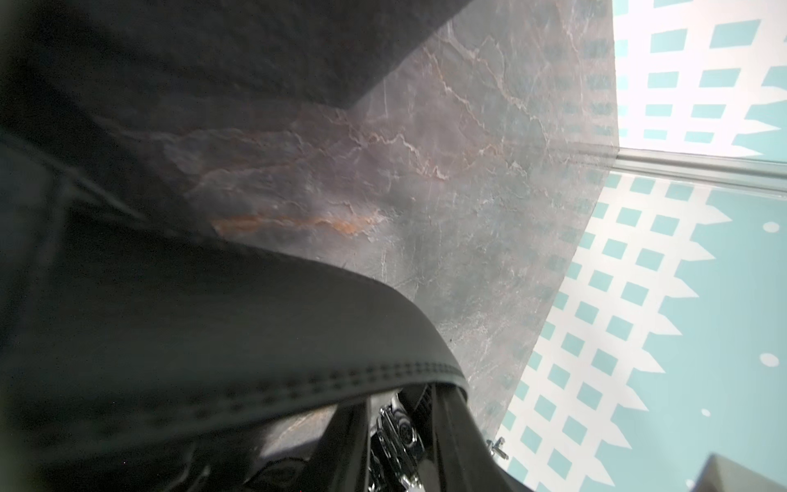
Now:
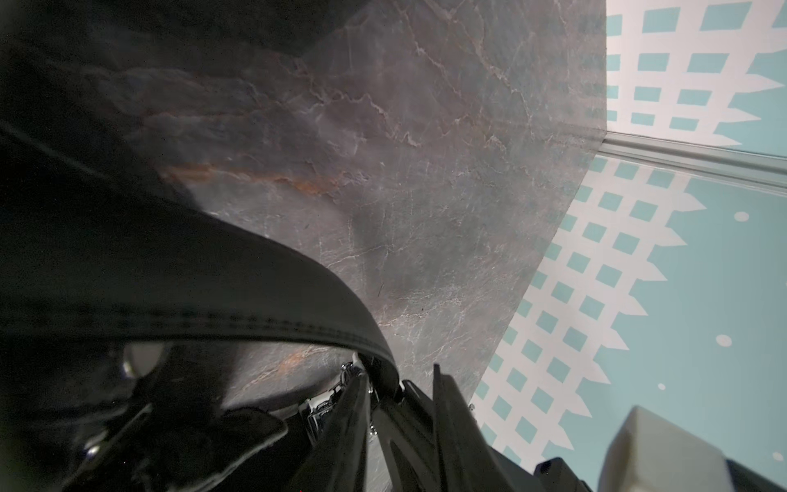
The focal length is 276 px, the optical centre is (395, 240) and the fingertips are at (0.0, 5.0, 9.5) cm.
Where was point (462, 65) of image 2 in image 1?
[485, 99]
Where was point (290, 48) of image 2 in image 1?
[342, 101]
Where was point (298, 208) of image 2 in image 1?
[336, 248]
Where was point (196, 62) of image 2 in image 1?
[250, 120]
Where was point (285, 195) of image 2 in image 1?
[324, 237]
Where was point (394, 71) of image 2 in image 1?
[424, 110]
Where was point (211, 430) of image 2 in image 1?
[259, 487]
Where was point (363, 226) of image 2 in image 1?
[395, 261]
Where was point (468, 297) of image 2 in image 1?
[493, 324]
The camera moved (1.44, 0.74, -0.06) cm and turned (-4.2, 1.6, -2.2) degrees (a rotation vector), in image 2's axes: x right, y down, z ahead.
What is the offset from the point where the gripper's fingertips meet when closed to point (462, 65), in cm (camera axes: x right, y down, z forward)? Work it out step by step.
In image 1: (485, 99)
Lens distortion: small
With the camera's turn undone = (485, 99) rotated by (4.2, -1.6, 2.2) degrees = (486, 78)
Disparity in x = 486 − 462 = 24 px
Pixels from centre = 486 − 395 = 91 px
Depth = (focal length × move right − pixels from centre × move ahead) / disparity = (276 × 1.44 − 91 × (-0.06)) / 24 = (397.44 − (-5.46)) / 24 = 402.9 / 24 = 16.8 cm
Right of the camera ≈ 4.1 cm
Down from the camera ≈ -10.0 cm
From the fingertips = (right, down, depth) − fingertips = (4.1, -10.0, 16.8) − (0.0, 5.0, 9.5) = (4.1, -15.0, 7.3) cm
Between the fingers? no
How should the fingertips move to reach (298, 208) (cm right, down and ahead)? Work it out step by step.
In image 1: (336, 248)
Lens distortion: small
With the camera's turn undone = (336, 248) rotated by (4.2, -1.6, 2.2) degrees = (328, 225)
Disparity in x = 328 − 298 = 30 px
Pixels from centre = 328 − 395 = -67 px
Depth = (focal length × move right − pixels from centre × move ahead) / disparity = (276 × 1.44 − (-67) × (-0.06)) / 30 = (397.44 − 4.02) / 30 = 393.42 / 30 = 13.1 cm
Right of the camera = (x − centre x) × depth / focal length = (298 − 395) × 13.1 / 276 = -4.6 cm
Down from the camera = (y − centre y) × depth / focal length = (208 − 240) × 13.1 / 276 = -1.5 cm
From the fingertips = (right, down, depth) − fingertips = (-4.6, -1.5, 13.1) − (0.0, 5.0, 9.5) = (-4.6, -6.5, 3.6) cm
Between the fingers? no
